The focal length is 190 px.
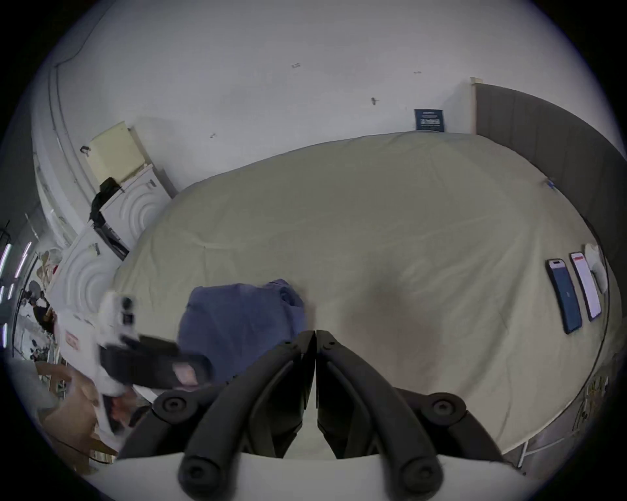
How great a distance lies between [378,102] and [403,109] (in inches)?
5.55

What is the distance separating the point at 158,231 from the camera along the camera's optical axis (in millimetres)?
726

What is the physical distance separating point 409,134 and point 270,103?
74.4 cm

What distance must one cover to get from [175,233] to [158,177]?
1.119 metres

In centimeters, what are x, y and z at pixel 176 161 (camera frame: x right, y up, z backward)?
(-104.6, 68.4, -105.7)

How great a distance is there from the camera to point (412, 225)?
0.313 meters

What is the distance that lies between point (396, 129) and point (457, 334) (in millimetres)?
1035

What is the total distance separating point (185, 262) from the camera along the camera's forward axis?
1.443 feet

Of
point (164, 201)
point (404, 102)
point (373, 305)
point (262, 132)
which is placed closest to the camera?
point (373, 305)

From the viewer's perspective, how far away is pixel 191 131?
0.891m

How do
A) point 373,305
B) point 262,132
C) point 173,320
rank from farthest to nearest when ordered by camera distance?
1. point 262,132
2. point 173,320
3. point 373,305

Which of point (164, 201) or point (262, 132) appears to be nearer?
point (262, 132)

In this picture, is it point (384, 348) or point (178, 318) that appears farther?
point (178, 318)

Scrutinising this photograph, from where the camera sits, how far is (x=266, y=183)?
64.3cm

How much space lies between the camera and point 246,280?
1.091 ft

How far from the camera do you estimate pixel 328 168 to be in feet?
1.912

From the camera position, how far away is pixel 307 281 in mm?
299

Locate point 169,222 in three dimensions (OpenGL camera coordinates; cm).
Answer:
(-71.7, 14.2, -73.9)

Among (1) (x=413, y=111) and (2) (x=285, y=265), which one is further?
(1) (x=413, y=111)

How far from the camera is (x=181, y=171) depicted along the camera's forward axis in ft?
3.673

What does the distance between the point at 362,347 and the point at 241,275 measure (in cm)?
25.7

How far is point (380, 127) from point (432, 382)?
1.087 m

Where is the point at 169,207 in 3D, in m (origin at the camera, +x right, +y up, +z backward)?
(-0.946, 0.283, -0.960)
